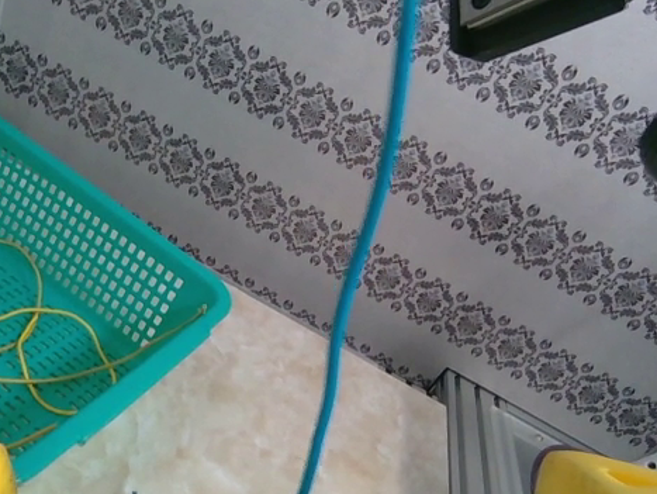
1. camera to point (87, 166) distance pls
27.8 in
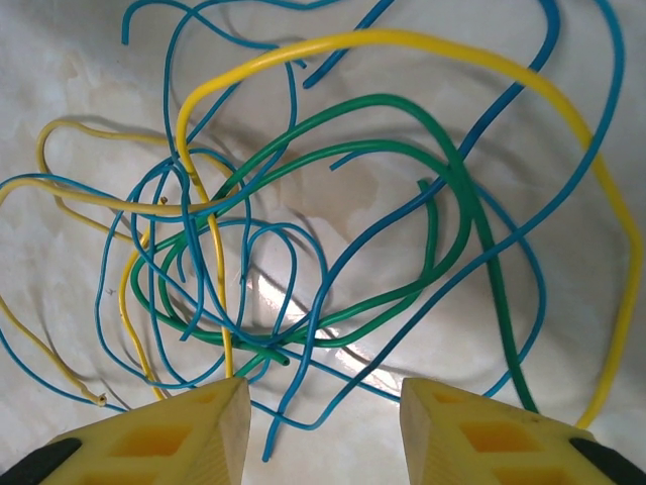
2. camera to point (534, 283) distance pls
4.5 in
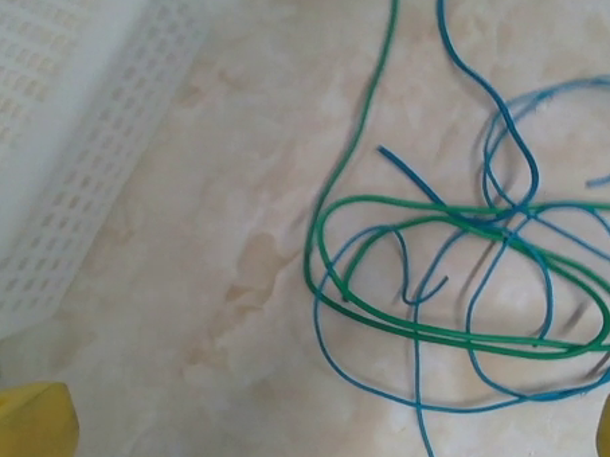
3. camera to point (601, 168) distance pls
9.2 in
